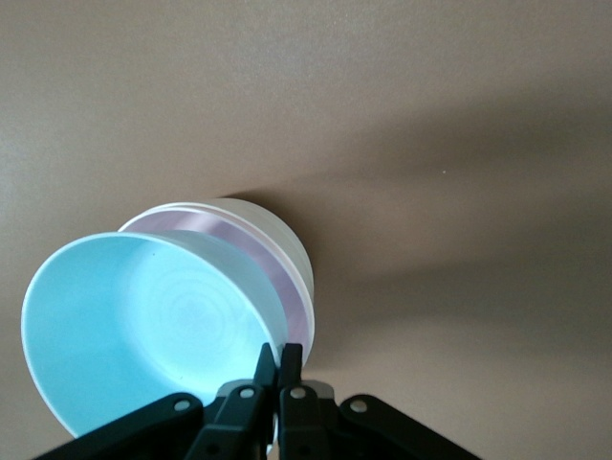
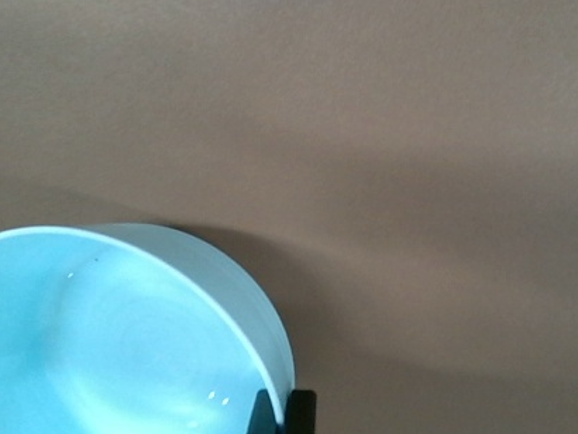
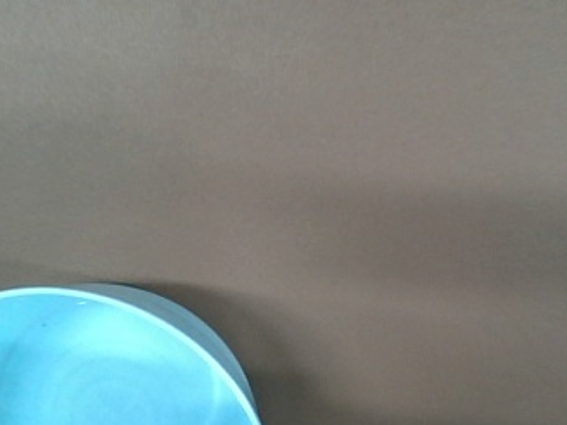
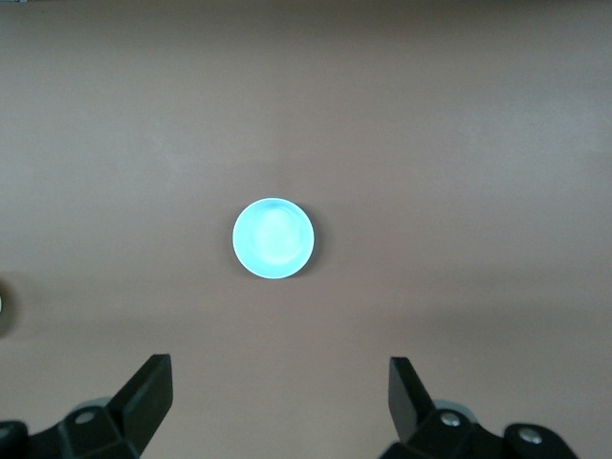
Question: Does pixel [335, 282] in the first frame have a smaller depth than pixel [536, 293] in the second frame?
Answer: no

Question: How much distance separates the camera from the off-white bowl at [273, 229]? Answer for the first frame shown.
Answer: 197 mm

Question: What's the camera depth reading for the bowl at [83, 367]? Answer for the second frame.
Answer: 209 mm

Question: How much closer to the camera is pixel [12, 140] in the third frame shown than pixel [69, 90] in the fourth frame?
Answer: 366 mm

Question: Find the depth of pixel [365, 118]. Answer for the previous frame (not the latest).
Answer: 208 mm

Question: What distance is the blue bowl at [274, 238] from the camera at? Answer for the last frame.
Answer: 583 mm

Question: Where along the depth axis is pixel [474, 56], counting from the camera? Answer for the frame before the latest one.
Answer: 202 mm

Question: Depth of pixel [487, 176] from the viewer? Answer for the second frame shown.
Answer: 176 mm

